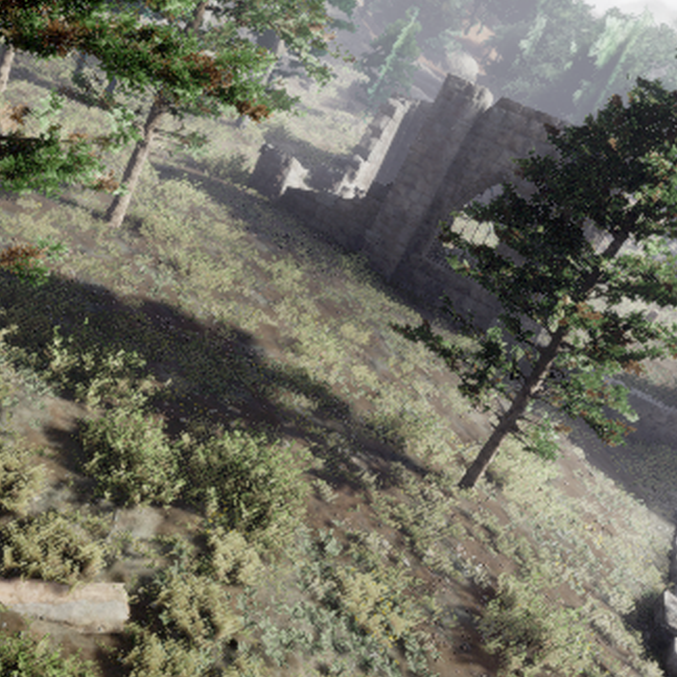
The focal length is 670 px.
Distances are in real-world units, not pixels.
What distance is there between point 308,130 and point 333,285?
2477cm

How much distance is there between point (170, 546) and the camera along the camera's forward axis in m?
7.84

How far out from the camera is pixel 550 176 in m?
11.4

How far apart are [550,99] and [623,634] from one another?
54190 millimetres

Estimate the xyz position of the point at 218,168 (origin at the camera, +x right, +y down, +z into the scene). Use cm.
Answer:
(-441, -602, 2355)

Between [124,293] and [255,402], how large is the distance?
3.59m

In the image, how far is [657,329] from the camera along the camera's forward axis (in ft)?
32.7

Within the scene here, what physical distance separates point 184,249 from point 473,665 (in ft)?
37.7

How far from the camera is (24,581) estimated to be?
6328 millimetres

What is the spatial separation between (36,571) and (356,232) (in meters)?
17.6

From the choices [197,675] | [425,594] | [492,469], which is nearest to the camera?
[197,675]

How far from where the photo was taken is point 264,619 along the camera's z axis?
763cm

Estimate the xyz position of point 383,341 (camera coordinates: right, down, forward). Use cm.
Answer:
(97, 11, 1727)

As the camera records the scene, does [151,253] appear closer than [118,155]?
Yes

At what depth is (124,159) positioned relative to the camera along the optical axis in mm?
20459

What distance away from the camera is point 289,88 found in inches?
1983

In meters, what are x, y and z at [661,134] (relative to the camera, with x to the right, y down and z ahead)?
(4.49, -2.91, 10.75)

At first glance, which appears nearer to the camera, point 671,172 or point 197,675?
point 197,675

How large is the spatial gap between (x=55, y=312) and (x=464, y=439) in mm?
8925

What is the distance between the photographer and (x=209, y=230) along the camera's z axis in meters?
18.1

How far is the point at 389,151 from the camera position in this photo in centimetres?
3194

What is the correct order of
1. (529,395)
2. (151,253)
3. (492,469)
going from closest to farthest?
(529,395) → (492,469) → (151,253)
